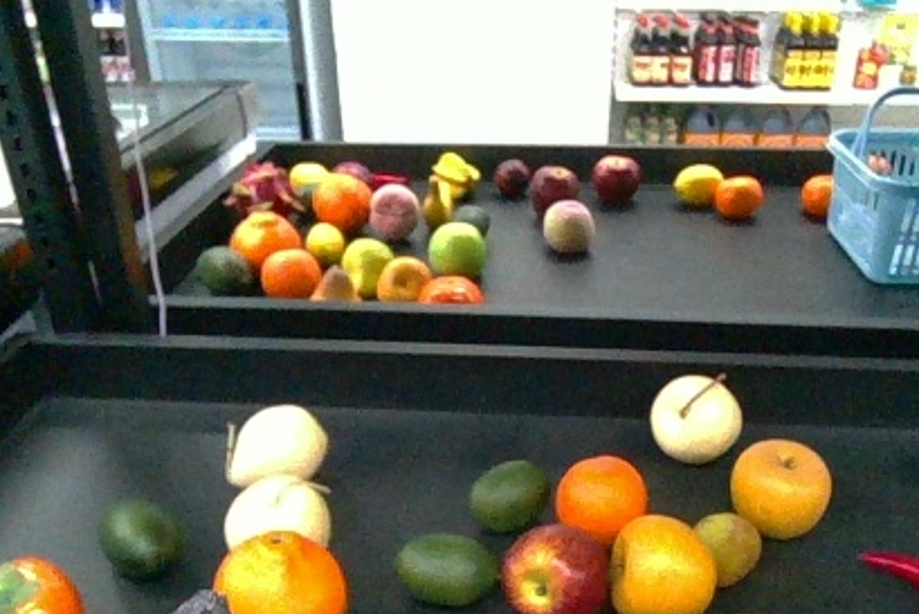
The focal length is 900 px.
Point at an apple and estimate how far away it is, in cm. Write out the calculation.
Position in the image: (553, 567)
Edges: (502, 575), (607, 575)
Span in the image = 607 - 502 = 105 px
Real span ~ 8.1 cm
Distance from the camera = focal length * real span / span in the image = 900 * 8.1 / 105 = 69.4 cm
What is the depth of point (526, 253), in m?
1.529
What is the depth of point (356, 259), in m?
1.295
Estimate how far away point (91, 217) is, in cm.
96.2
